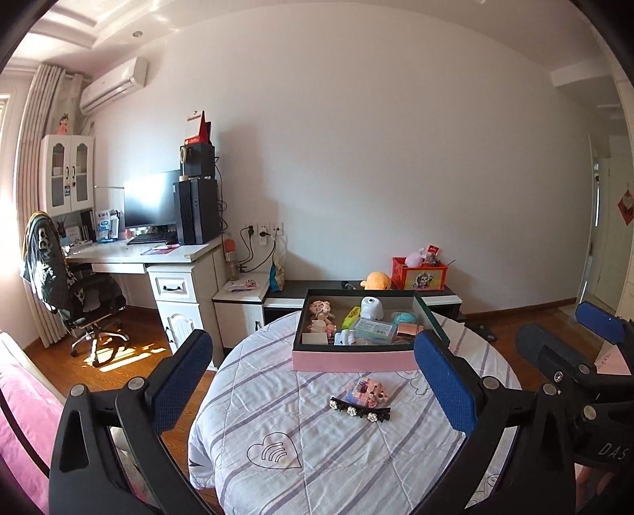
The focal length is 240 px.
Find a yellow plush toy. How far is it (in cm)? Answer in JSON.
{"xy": [377, 279], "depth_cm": 135.5}
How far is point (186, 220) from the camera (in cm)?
123.0
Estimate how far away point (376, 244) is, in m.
1.584
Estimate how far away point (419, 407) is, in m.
0.298
